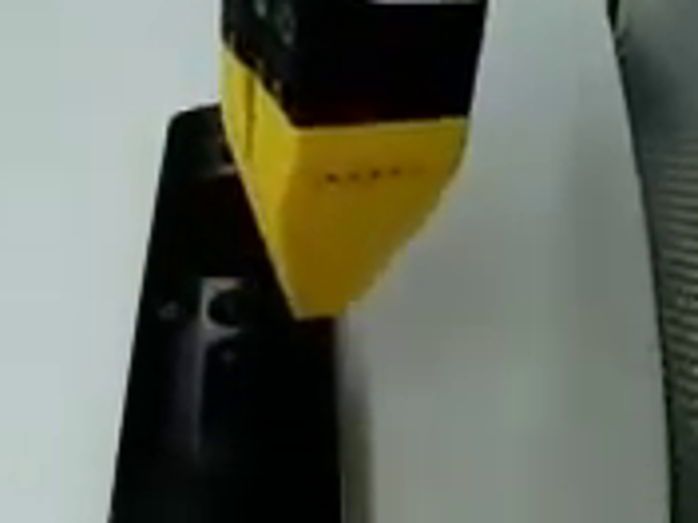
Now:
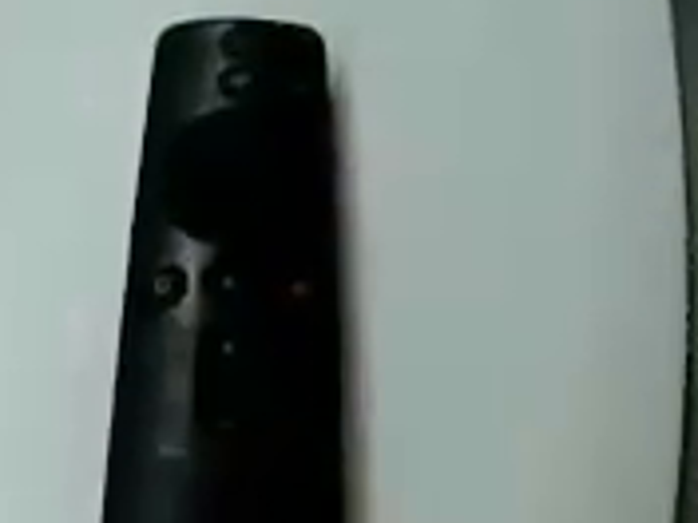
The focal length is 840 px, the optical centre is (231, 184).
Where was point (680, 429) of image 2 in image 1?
[666, 450]
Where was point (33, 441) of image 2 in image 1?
[33, 471]
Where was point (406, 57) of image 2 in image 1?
hidden
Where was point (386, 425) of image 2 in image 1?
[379, 453]
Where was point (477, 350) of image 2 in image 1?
[462, 386]
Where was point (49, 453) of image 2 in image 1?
[49, 482]
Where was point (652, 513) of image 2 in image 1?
out of view
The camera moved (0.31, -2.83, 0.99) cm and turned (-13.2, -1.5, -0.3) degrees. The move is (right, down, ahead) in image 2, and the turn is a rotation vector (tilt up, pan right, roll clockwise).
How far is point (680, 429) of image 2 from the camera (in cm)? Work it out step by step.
Same point in image 1: (666, 450)
Lens distortion: too large to triangulate
Depth ≈ 14.0 cm
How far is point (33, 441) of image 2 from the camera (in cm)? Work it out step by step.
Same point in image 1: (33, 471)
Lens distortion: too large to triangulate
Depth ≈ 14.3 cm
